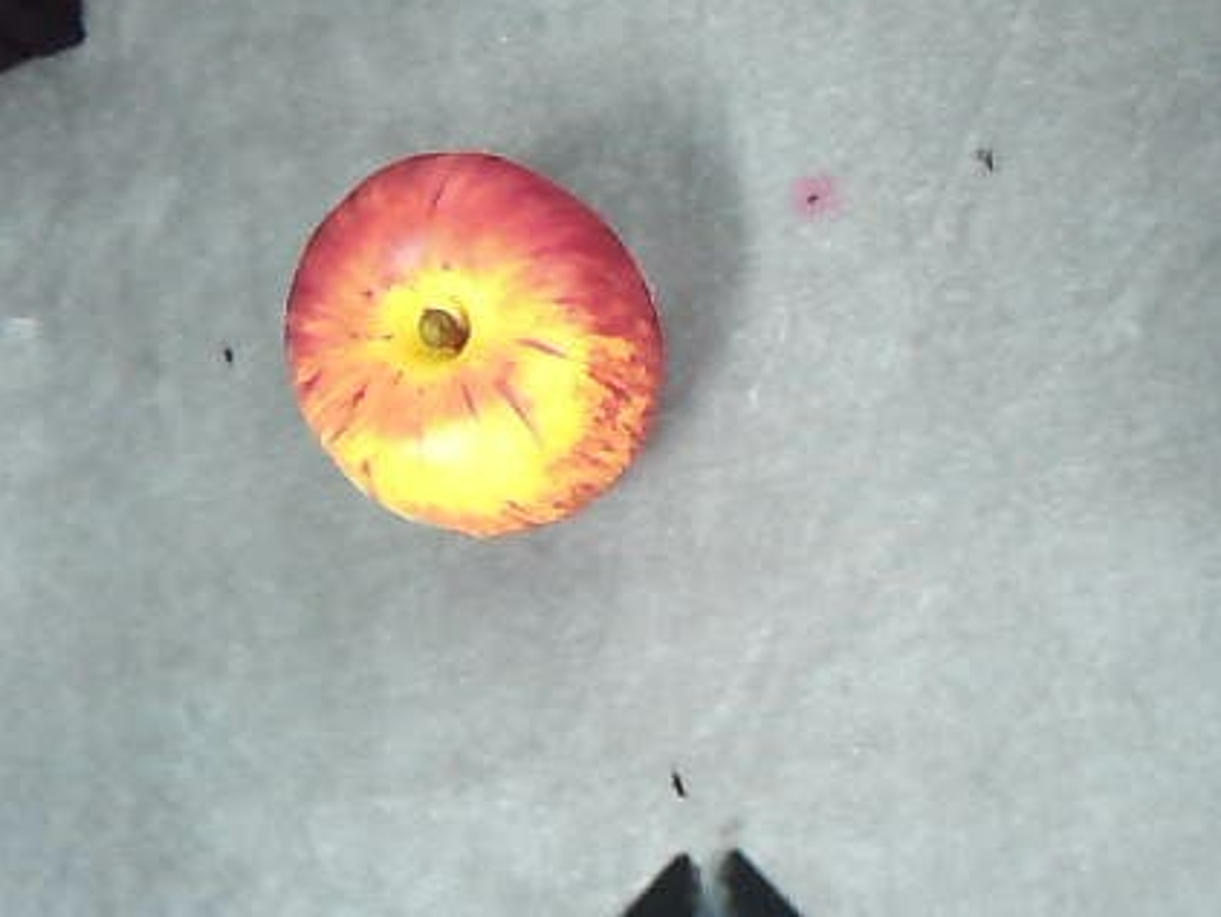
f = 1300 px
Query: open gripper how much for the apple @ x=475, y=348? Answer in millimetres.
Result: 76 millimetres
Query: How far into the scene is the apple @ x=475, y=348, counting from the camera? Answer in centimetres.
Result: 25.1 centimetres
